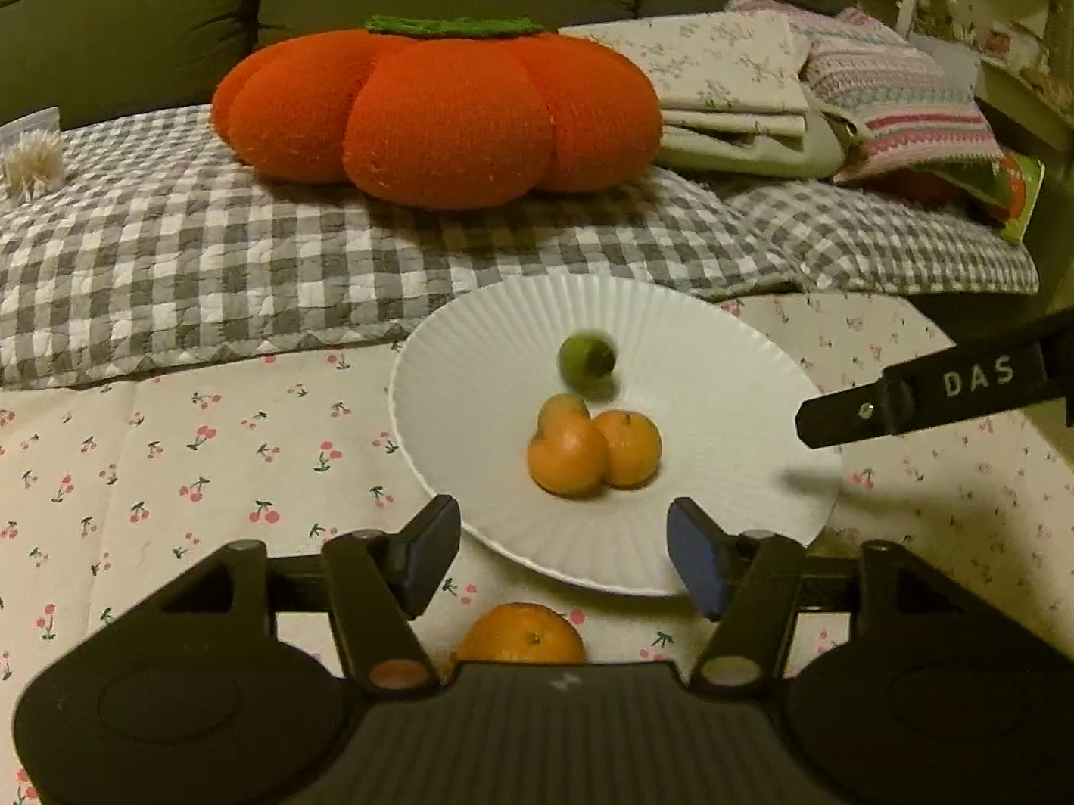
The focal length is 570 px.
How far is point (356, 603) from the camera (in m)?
0.08
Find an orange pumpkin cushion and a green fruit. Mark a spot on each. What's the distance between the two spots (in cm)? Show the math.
Orange pumpkin cushion: at (436, 109), depth ≈ 29.5 cm
Green fruit: at (587, 357), depth ≈ 28.9 cm
Difference in the image plane ≈ 16.8 cm
Depth difference = 29.5 − 28.9 = 0.6 cm
Total distance = √(difference in the image plane² + depth difference²) = √(16.8² + 0.6²) = 16.8 cm
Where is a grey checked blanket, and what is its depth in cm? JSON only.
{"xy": [194, 260], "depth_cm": 28.4}
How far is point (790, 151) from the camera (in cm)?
55.2
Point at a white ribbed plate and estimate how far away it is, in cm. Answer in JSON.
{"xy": [723, 358], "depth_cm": 31.6}
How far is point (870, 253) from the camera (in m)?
0.49
